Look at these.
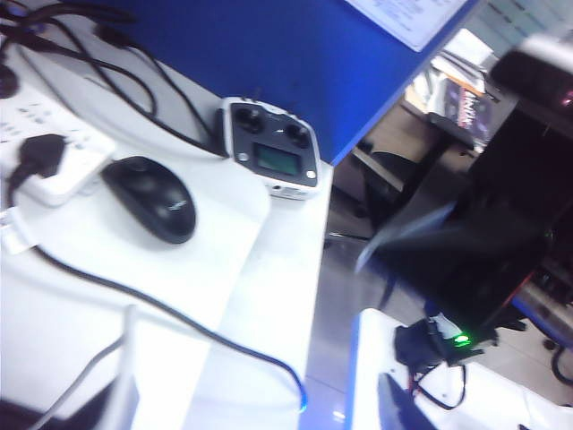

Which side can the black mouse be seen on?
Left
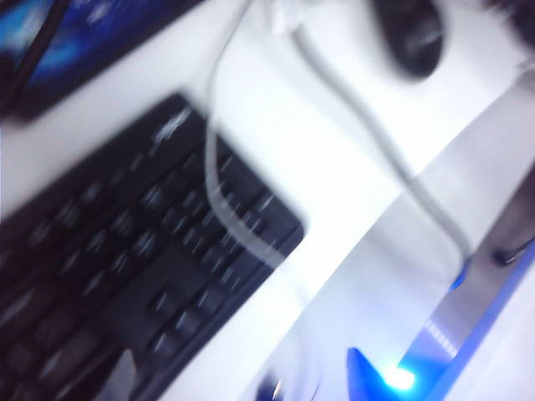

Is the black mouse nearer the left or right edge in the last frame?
Right
